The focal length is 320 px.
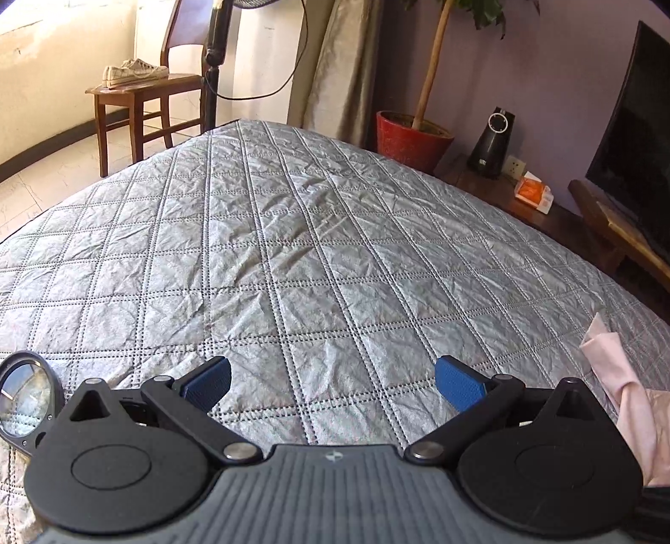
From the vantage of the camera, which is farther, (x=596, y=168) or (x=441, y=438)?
(x=596, y=168)

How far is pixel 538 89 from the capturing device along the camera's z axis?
2.963 feet

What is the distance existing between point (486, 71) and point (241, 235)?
1.286 m

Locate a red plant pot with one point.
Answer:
(411, 139)

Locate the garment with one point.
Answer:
[625, 392]

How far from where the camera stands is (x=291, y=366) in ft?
0.487

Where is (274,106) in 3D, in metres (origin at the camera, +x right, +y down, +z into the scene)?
(-0.230, -0.639, 1.087)

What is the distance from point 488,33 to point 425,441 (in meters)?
1.410

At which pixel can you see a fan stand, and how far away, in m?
[215, 61], 0.538 m

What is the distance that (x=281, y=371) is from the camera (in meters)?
0.144

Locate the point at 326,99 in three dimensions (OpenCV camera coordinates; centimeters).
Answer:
(-3.2, -63.2, 103.8)

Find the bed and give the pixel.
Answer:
[294,252]

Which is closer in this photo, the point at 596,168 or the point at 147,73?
the point at 147,73

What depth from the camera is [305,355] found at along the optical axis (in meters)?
0.154

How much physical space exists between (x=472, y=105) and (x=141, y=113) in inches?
46.43

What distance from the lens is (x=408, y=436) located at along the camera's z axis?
0.130 m

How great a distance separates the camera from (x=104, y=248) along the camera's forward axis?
0.181m

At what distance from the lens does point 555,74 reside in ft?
2.712

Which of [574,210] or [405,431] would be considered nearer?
[405,431]

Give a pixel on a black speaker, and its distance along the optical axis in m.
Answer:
(493, 144), 0.945 m

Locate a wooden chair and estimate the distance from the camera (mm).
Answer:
(137,95), 551 mm

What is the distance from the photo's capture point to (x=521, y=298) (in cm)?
22.2

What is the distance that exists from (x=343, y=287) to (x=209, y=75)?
63.9cm
